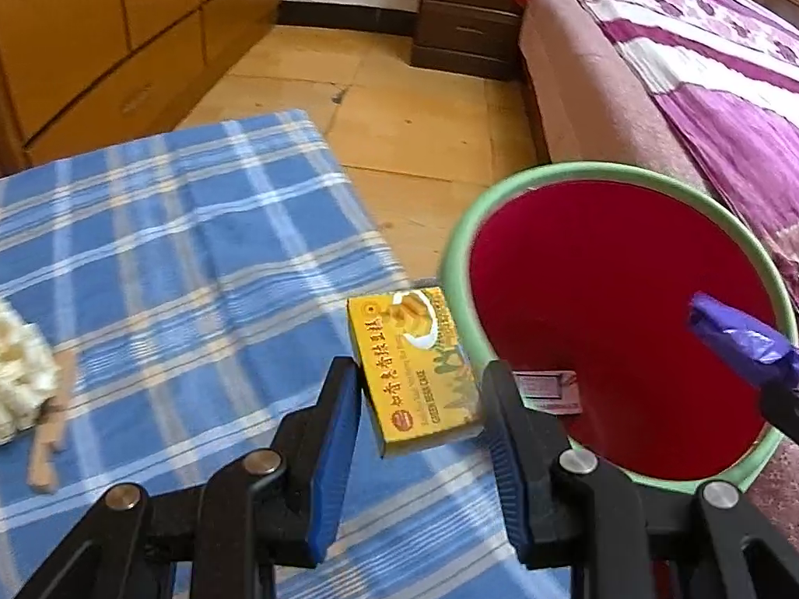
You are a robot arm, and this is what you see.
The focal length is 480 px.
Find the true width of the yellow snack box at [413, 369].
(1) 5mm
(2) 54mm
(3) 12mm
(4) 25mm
4
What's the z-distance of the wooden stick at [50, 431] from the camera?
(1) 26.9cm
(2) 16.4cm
2
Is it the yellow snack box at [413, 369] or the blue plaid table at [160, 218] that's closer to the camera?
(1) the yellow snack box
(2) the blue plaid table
1
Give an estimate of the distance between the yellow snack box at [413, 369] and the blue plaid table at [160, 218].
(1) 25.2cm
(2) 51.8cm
1
